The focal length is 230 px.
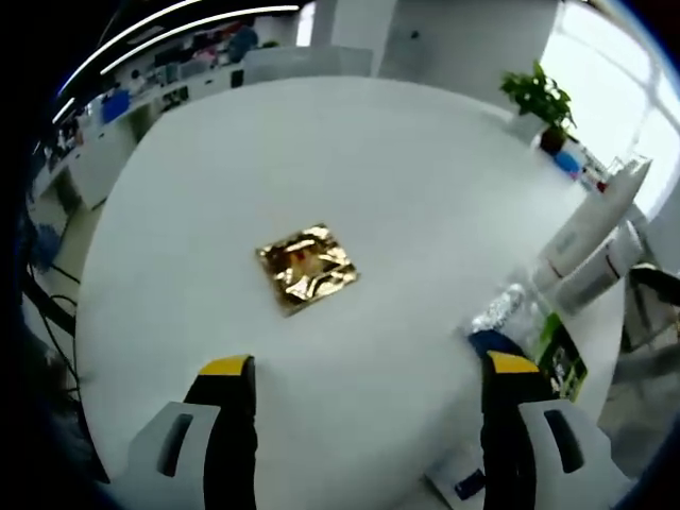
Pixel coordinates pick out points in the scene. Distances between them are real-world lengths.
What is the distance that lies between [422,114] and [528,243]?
411 mm

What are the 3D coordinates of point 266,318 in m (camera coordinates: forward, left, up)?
(0.138, 0.064, -0.038)

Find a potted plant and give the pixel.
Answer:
[542,101]

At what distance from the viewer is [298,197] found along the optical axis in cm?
20.9

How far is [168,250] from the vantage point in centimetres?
15.2

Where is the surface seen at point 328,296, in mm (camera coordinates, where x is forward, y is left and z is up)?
(154, 23, -25)

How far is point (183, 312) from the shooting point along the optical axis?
4.95 inches

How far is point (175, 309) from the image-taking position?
0.12 meters

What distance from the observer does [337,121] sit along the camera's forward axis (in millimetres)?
338

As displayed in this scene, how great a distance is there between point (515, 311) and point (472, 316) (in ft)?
0.16

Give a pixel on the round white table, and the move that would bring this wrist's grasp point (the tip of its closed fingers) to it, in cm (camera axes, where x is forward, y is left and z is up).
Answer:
(351, 159), offset (13.7, 1.1, 17.7)

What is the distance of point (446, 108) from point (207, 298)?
2.523 ft

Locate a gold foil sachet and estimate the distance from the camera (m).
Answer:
(306,267), 0.165 m

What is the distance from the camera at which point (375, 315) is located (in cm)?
15.2

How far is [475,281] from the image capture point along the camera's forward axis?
0.591 feet

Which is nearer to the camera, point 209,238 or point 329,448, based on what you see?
point 329,448

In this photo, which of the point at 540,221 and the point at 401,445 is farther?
the point at 540,221

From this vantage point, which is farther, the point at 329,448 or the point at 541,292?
the point at 541,292

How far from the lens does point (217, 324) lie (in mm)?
128

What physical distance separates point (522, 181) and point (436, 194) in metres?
0.26
